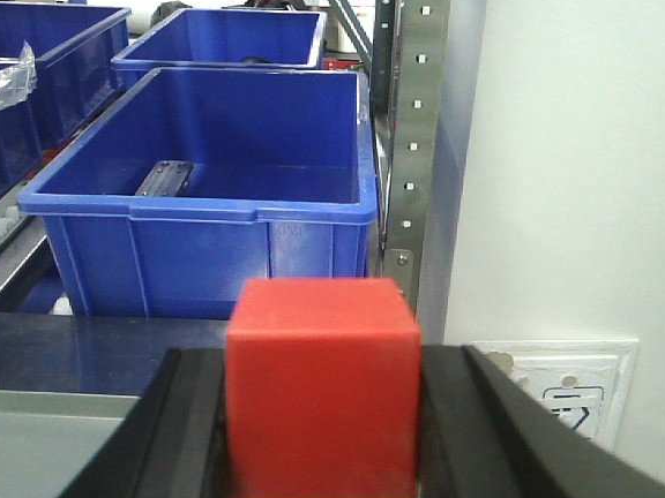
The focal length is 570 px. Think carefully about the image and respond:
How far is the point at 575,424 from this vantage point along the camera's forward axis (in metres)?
0.87

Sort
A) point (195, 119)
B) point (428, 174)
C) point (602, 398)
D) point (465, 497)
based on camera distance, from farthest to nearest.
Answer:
1. point (195, 119)
2. point (602, 398)
3. point (428, 174)
4. point (465, 497)

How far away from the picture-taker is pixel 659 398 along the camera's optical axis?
33.86 inches

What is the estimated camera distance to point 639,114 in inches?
27.18

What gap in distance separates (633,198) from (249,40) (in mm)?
881

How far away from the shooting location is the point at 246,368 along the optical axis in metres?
0.09

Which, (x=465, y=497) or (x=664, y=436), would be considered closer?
(x=465, y=497)

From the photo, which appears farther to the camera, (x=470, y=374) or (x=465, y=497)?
(x=470, y=374)

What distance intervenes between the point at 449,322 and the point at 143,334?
16.99 inches

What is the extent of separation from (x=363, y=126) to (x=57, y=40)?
956 mm

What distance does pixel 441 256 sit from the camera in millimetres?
837

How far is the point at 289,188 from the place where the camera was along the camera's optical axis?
0.90 metres

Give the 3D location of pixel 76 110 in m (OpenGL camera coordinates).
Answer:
(-0.474, 0.258, -1.049)

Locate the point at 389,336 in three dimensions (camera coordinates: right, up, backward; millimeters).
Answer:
(9, -14, -93)

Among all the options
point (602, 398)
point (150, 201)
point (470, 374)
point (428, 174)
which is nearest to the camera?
point (470, 374)

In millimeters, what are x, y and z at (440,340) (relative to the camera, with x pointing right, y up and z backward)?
(156, -133, -839)

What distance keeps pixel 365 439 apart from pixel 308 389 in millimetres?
15

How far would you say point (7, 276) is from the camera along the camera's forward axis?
2.211ft

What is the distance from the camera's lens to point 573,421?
864 mm

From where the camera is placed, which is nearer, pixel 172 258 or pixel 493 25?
pixel 172 258

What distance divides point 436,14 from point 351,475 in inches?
22.29

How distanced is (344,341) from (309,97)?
863 mm

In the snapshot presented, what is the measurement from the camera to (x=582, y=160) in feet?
2.36
